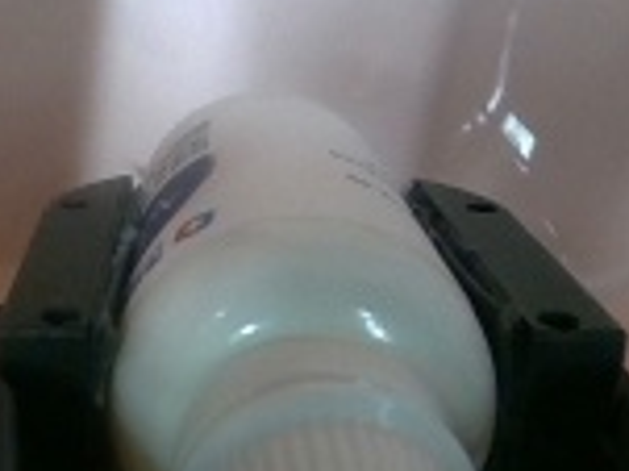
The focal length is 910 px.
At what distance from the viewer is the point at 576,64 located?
164 mm

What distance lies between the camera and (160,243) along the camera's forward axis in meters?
0.08

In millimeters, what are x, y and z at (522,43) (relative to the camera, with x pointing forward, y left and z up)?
(161, -35, 33)

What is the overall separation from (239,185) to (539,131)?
9.7 cm

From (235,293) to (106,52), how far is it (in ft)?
0.30

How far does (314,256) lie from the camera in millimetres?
75

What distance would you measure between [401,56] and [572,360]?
0.297ft

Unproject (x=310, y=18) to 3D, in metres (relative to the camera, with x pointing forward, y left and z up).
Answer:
(0.154, 0.001, 0.037)

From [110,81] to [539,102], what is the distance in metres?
0.08

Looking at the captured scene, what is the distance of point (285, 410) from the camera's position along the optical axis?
6.6cm

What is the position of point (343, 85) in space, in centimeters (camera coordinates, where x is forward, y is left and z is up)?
(16.1, -0.5, 2.6)

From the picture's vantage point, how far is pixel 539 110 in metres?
0.17

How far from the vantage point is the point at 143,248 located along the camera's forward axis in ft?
0.29

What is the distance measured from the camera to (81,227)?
94 millimetres

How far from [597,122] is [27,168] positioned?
10.3cm

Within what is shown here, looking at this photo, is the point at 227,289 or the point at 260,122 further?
the point at 260,122

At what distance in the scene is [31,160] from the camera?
159mm

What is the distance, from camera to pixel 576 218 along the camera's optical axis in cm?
17.8

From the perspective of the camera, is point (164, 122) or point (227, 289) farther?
point (164, 122)

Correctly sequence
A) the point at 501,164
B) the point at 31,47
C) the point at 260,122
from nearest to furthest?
the point at 260,122, the point at 31,47, the point at 501,164

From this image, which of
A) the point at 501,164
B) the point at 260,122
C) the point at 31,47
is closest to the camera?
the point at 260,122

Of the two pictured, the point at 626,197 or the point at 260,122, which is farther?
the point at 626,197
